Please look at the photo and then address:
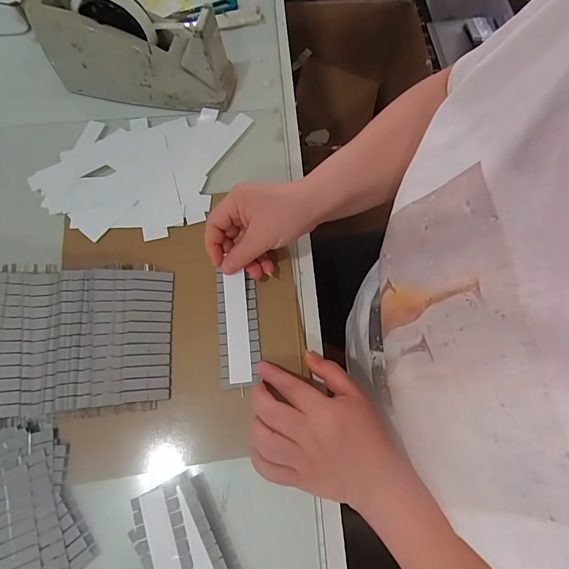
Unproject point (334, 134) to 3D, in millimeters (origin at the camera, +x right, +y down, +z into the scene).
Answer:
(145, -442, 1109)

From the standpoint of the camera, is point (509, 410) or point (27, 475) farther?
point (27, 475)

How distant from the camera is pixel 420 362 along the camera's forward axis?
280mm

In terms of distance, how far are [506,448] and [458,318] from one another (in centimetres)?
7.9

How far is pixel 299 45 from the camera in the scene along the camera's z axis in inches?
36.88

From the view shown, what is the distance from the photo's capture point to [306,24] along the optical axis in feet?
2.957

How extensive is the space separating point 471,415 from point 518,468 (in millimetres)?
34

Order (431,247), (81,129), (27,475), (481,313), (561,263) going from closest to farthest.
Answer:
(561,263), (481,313), (431,247), (27,475), (81,129)

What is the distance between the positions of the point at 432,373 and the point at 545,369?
2.89 inches

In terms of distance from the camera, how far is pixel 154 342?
0.371 meters

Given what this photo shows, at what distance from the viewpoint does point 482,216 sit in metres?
0.250

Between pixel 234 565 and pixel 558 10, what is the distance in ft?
1.480

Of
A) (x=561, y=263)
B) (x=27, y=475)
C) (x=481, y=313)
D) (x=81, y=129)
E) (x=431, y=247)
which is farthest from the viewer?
(x=81, y=129)

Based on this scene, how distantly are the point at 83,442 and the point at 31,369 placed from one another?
0.080 m

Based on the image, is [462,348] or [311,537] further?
[311,537]

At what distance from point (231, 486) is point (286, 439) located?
83mm

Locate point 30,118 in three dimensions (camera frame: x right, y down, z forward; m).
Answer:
(-0.443, -0.290, 0.650)

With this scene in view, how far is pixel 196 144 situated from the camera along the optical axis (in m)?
0.450

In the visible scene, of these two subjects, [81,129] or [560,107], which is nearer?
[560,107]

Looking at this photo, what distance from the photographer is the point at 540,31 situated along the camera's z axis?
223mm

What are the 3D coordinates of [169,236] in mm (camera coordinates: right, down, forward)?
(-126, -53, 413)

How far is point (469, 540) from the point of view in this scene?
243 mm

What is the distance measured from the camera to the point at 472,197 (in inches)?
10.09
